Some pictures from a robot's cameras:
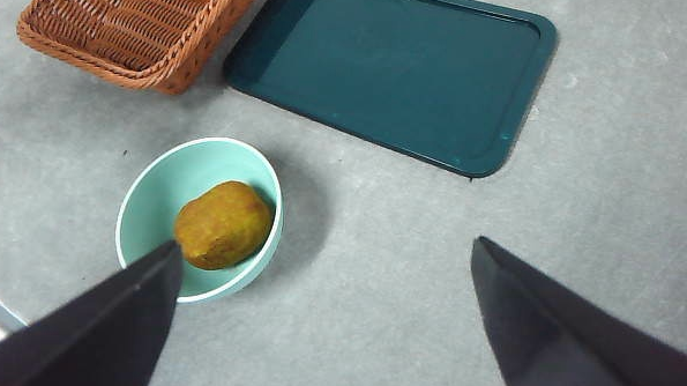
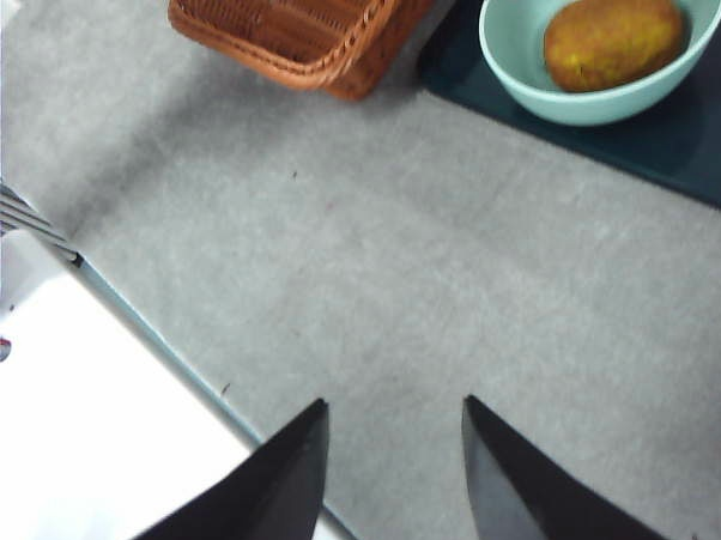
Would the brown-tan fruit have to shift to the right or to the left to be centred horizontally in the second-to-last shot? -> right
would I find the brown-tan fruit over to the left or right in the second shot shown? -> right
